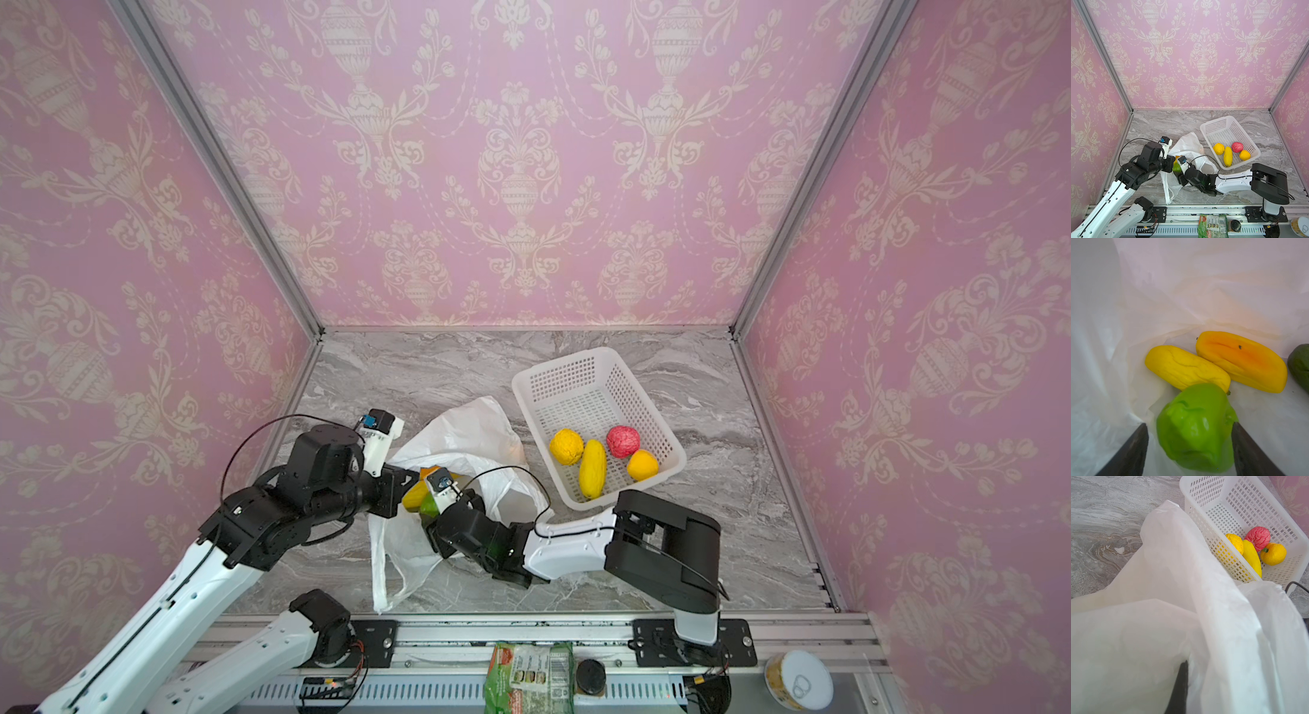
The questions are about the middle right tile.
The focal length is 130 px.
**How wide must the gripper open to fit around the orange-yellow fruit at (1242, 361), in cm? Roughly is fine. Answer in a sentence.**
To grasp the orange-yellow fruit at (1242, 361), the gripper must open about 6 centimeters.

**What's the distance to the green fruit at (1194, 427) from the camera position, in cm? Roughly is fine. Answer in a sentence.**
From where the picture was taken, the green fruit at (1194, 427) is about 11 centimeters away.

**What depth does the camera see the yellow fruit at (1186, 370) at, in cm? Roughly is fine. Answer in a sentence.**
Along the camera's viewing axis, the yellow fruit at (1186, 370) is 17 centimeters out.

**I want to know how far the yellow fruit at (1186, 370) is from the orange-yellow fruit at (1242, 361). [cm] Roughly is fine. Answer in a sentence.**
The distance of the yellow fruit at (1186, 370) from the orange-yellow fruit at (1242, 361) is about 7 centimeters.

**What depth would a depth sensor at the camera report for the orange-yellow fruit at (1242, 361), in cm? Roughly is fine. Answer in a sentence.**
Measured from the camera, the orange-yellow fruit at (1242, 361) is 17 centimeters away.

